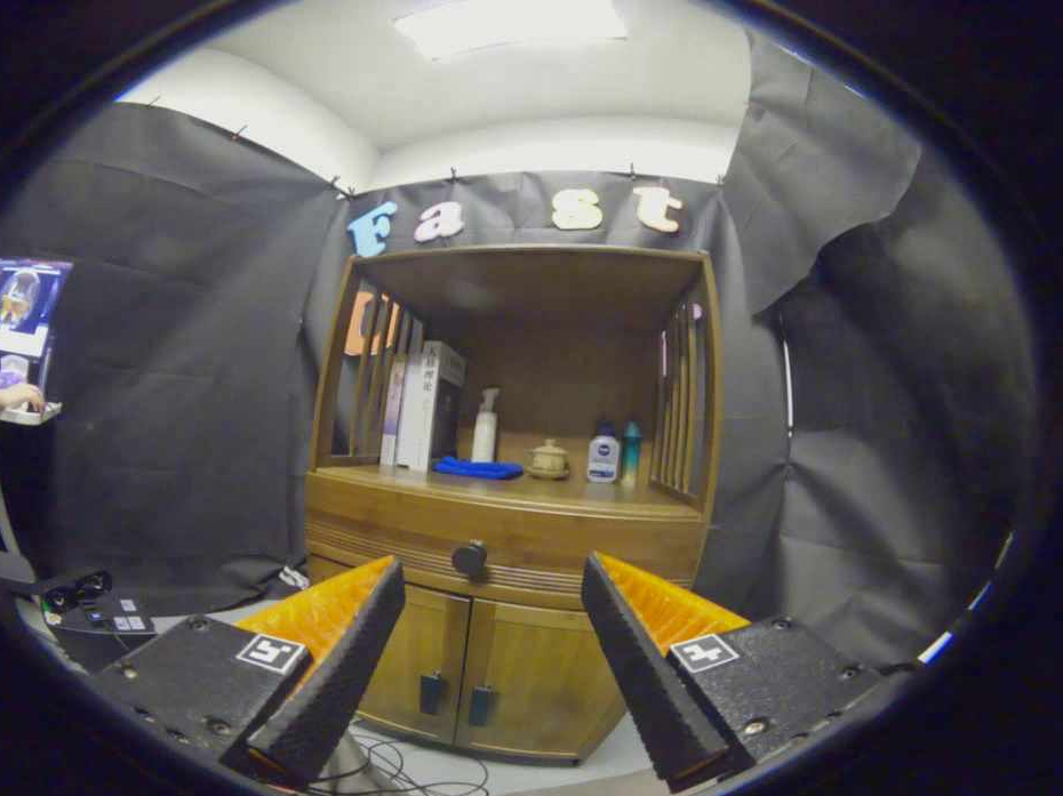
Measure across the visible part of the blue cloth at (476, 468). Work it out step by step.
True size ≈ 15.6 cm
Edges: (436, 464), (521, 473)
Apparent size = √((521 - 436)² + (473 - 464)²) = 85 px
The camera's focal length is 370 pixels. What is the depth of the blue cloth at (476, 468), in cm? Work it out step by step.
Depth = focal length · true size / apparent size = 370 · 15.6 / 85 = 67.9 cm
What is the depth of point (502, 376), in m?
0.811
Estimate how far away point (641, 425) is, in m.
0.732
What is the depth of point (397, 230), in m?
1.346
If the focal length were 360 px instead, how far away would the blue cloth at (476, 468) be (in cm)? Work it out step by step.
Depth = focal length · true size / apparent size = 360 · 15.6 / 85 = 66.1 cm
